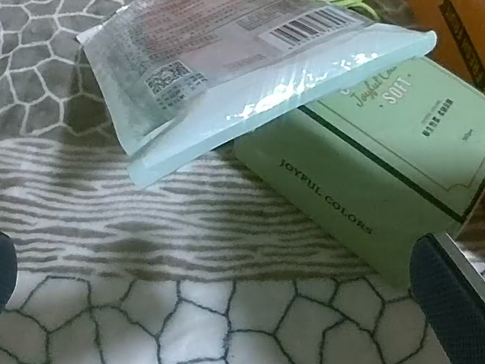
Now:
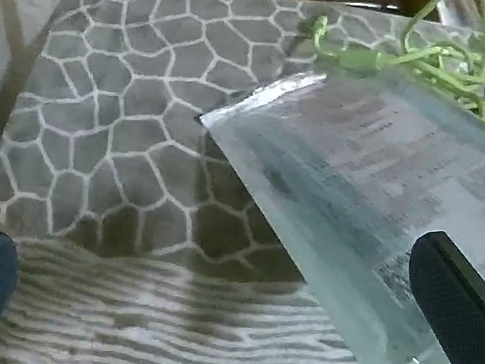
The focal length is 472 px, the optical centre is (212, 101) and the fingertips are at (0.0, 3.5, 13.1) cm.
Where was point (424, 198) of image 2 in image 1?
[204, 36]
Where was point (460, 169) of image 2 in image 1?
[242, 16]
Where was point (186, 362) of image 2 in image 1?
[51, 209]
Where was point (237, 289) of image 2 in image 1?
[95, 153]
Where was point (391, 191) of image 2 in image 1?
[181, 38]
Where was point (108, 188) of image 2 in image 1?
[5, 93]
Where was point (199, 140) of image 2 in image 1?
[76, 53]
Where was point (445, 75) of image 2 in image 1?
out of view
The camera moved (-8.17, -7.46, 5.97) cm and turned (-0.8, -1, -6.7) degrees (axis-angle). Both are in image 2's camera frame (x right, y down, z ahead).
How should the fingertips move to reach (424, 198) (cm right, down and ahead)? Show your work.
Same point in image 1: (204, 36)
Lens distortion: too large to triangulate
Estimated depth ≈ 17.5 cm
Right of the camera ≈ 8.6 cm
Down from the camera ≈ 3.9 cm
Offset = (right, down, depth) - fingertips = (8.6, 3.9, 17.5) - (0.0, 3.5, 13.1) = (8.6, 0.4, 4.4) cm
Is that point where the fingertips would close? no
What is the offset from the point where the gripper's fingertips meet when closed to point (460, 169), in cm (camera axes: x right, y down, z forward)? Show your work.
Same point in image 1: (242, 16)
Lens distortion: too large to triangulate
Estimated depth ≈ 18.2 cm
Right of the camera ≈ 10.7 cm
Down from the camera ≈ 2.9 cm
Offset = (right, down, depth) - fingertips = (10.7, 2.9, 18.2) - (0.0, 3.5, 13.1) = (10.7, -0.6, 5.1) cm
Is that point where the fingertips would close? no
